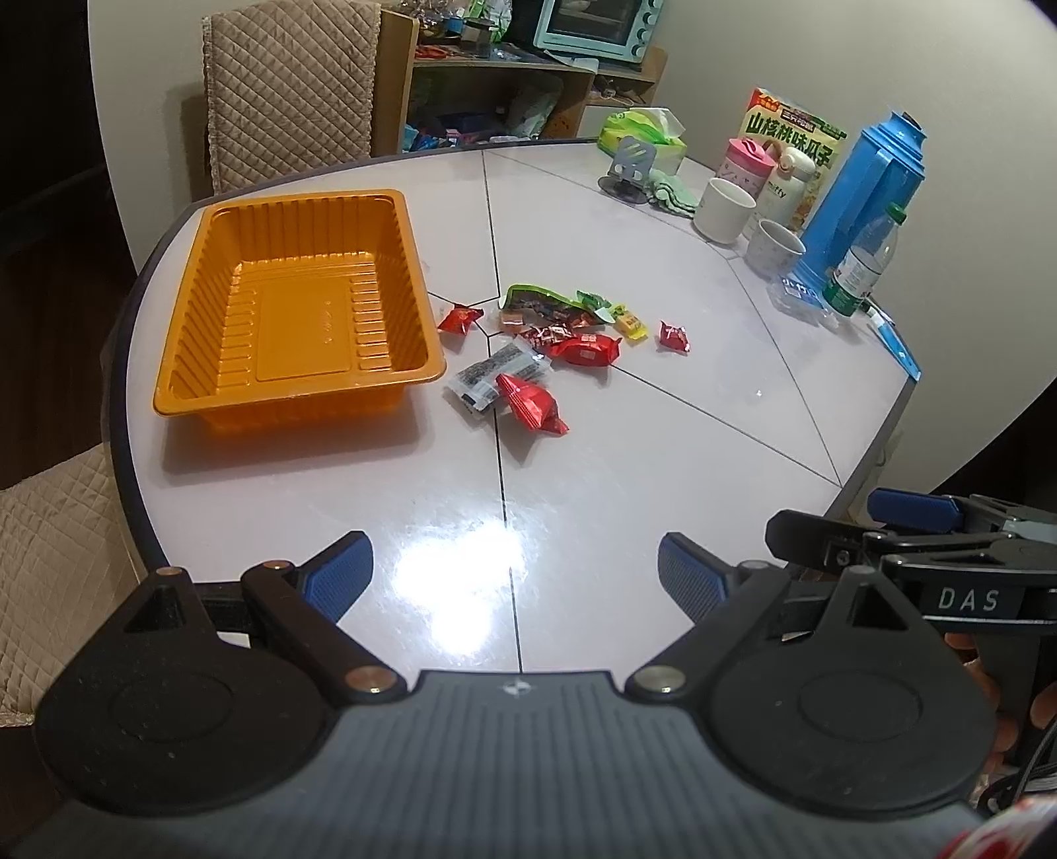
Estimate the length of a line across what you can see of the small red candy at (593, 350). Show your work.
Physical size ≈ 6.7 cm
Edges: (547, 350), (619, 350)
Size in the image = 619 - 547 = 72 px
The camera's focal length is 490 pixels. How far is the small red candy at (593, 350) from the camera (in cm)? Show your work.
Depth = focal length * physical size / size in the image = 490 * 6.7 / 72 = 45.6 cm
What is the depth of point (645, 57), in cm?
127.8
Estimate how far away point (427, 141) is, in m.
1.144
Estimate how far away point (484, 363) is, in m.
0.417
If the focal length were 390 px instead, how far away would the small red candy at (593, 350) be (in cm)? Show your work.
Depth = focal length * physical size / size in the image = 390 * 6.7 / 72 = 36.3 cm
